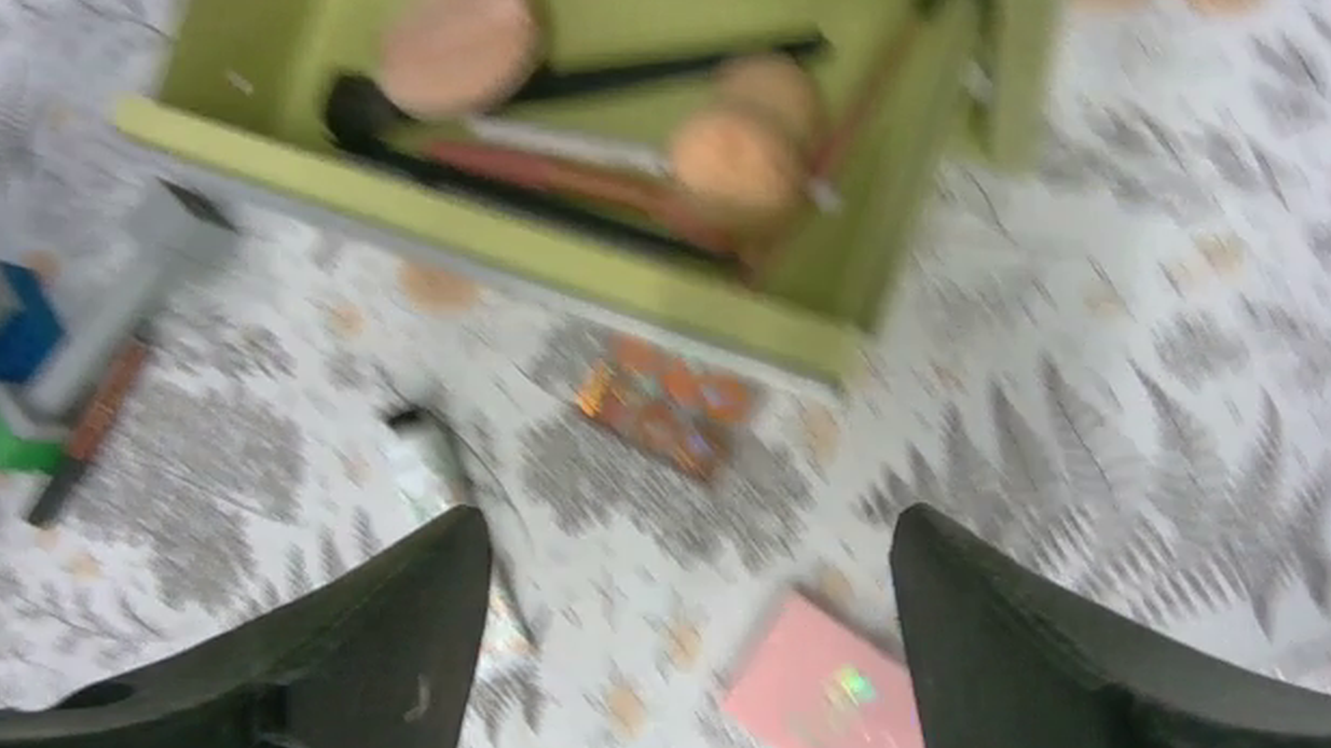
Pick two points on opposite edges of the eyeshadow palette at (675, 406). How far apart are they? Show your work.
Real size ≈ 6.3 cm
Edge pixels: (595, 364), (731, 435)
Size in the image = √((731 − 595)² + (435 − 364)²) = 153 px
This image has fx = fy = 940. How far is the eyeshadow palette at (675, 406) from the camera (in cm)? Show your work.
Depth = focal length × real size / size in the image = 940 × 6.3 / 153 = 38.7 cm
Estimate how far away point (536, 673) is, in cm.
37.5
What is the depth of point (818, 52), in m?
0.277
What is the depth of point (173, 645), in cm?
42.5
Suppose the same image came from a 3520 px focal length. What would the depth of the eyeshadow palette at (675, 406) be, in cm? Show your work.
Depth = focal length × real size / size in the image = 3520 × 6.3 / 153 = 144.9 cm
